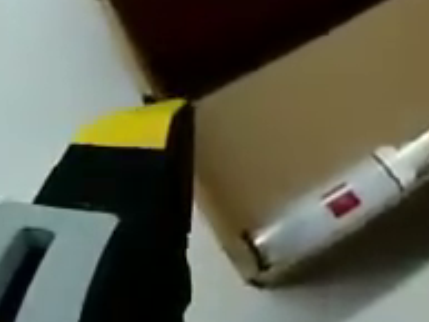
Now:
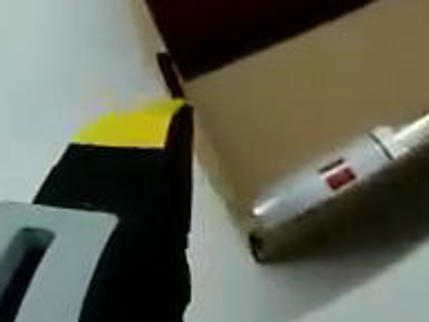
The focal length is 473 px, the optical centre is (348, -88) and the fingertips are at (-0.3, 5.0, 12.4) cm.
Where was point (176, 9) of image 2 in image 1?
[167, 33]
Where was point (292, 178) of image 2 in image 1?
[293, 206]
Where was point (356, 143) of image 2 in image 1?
[359, 165]
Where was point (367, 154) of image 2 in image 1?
[371, 176]
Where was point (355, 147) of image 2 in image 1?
[358, 170]
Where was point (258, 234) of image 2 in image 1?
[259, 263]
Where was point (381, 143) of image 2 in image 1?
[384, 163]
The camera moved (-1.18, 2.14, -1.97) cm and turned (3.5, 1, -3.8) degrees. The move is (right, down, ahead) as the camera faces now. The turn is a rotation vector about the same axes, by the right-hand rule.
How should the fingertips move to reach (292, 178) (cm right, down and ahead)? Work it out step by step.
Same point in image 1: (293, 206)
Lens distortion: too large to triangulate
Depth by eye ≈ 21.0 cm
Right of the camera ≈ -2.9 cm
Down from the camera ≈ 13.5 cm
From the fingertips = (right, down, depth) - fingertips = (-2.9, 13.5, 21.0) - (-0.3, 5.0, 12.4) = (-2.6, 8.5, 8.6) cm
Would closing now pinch that exact spot? no
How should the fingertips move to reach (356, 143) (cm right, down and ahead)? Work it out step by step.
Same point in image 1: (359, 165)
Lens distortion: too large to triangulate
Depth by eye ≈ 23.1 cm
Right of the camera ≈ 0.4 cm
Down from the camera ≈ 12.4 cm
From the fingertips = (right, down, depth) - fingertips = (0.4, 12.4, 23.1) - (-0.3, 5.0, 12.4) = (0.7, 7.4, 10.7) cm
Would closing now pinch that exact spot? no
